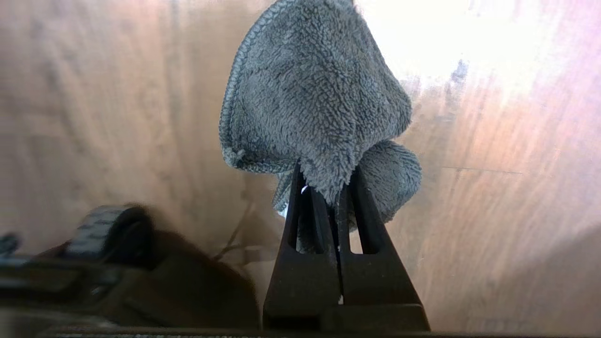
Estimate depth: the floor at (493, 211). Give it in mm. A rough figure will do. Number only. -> 503
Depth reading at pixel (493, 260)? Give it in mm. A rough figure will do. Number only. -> 545
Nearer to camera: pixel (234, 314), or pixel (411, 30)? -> pixel (411, 30)
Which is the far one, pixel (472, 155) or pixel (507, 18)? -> pixel (472, 155)
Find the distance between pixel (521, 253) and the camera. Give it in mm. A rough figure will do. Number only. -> 530
